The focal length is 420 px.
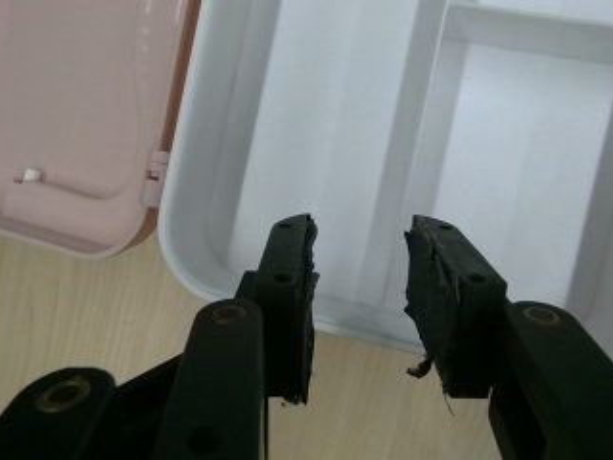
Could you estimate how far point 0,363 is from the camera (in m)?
0.309

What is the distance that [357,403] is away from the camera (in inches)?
10.38

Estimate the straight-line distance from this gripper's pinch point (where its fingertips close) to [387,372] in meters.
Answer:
0.172

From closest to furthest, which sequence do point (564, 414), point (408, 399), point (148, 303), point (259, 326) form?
point (564, 414), point (259, 326), point (408, 399), point (148, 303)

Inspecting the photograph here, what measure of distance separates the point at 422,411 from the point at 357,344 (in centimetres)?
5.8

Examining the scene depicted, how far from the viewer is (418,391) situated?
10.10 inches

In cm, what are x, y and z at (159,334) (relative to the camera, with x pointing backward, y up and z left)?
(-28.6, -7.1, 9.9)

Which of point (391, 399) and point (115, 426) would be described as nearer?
point (115, 426)

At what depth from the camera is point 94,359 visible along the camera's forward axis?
295mm

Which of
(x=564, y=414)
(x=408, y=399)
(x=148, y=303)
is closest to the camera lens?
(x=564, y=414)

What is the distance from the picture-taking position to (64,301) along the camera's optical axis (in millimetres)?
299

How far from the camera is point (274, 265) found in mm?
85

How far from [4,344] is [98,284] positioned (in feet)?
0.285

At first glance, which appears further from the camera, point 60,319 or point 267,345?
point 60,319

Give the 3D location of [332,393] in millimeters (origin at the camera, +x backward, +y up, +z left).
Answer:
(-266, -105, -17)

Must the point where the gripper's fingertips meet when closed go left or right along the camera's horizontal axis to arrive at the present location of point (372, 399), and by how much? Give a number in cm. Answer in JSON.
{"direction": "right", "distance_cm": 2.7}

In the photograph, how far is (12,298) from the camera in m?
0.306

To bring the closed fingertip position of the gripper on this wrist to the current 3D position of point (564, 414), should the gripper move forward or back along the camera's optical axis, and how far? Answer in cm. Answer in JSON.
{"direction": "back", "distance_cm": 6.5}

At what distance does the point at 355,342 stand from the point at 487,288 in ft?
0.662

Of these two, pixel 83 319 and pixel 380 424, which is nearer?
pixel 380 424

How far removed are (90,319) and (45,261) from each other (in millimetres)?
53

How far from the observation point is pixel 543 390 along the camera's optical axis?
0.176ft

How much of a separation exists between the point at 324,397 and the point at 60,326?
19.2cm

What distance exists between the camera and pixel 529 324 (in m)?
0.065

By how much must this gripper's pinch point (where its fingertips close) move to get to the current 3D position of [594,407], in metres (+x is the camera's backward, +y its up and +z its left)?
(0.065, -0.014, -0.020)

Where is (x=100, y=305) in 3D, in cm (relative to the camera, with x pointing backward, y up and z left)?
(-29.4, -5.2, 14.2)

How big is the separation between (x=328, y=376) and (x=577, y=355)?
0.223 m
